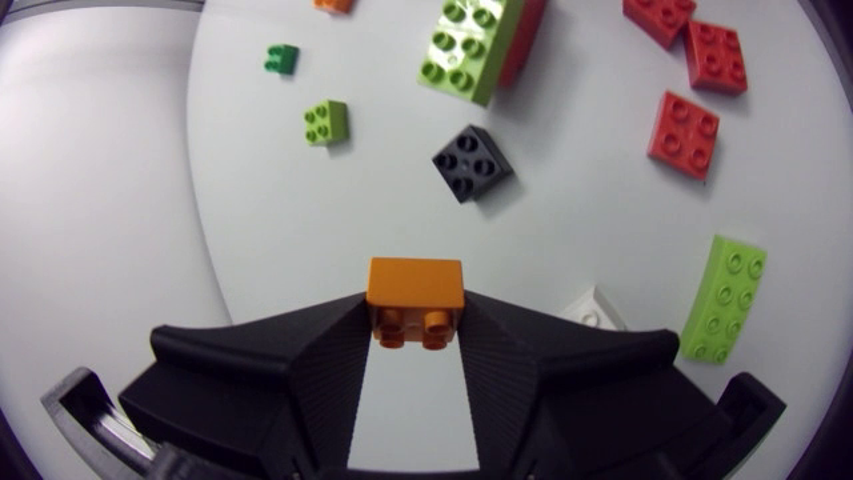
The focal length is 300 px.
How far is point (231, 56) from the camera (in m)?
0.380
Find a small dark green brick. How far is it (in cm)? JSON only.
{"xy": [281, 60], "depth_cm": 25.6}
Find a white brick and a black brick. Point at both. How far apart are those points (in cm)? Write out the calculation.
White brick: at (596, 310), depth ~ 12.5 cm
Black brick: at (473, 164), depth ~ 15.3 cm
Gap in the image plane ~ 9.4 cm
Depth gap = 15.3 - 12.5 = 2.8 cm
Total distance = sqrt(gap in the image plane**2 + depth gap**2) = sqrt(9.4**2 + 2.8**2) = 9.8 cm
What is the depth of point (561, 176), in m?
0.146
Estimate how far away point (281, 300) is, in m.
0.344
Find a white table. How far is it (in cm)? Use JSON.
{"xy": [268, 215], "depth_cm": 33.1}
